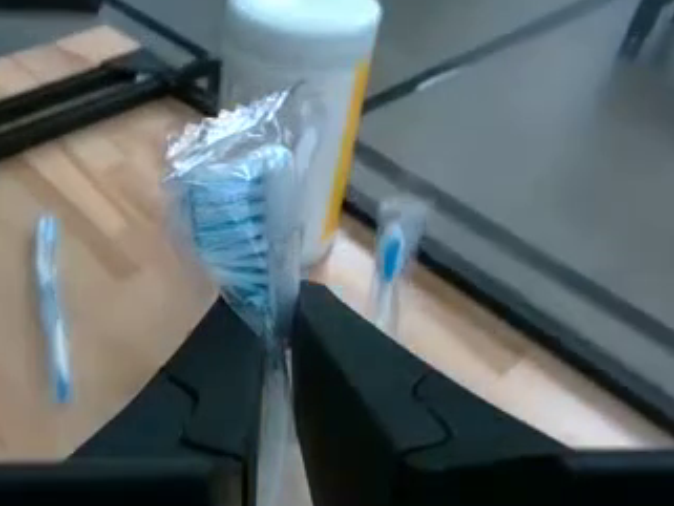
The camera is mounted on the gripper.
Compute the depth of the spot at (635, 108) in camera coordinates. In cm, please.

~266.2 cm.

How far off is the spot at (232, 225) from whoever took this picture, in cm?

~9.5 cm.

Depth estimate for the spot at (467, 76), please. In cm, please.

~265.9 cm.

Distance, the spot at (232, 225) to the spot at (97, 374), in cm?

~40.7 cm.

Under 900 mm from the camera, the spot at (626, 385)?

Yes.

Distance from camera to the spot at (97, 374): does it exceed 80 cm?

No.

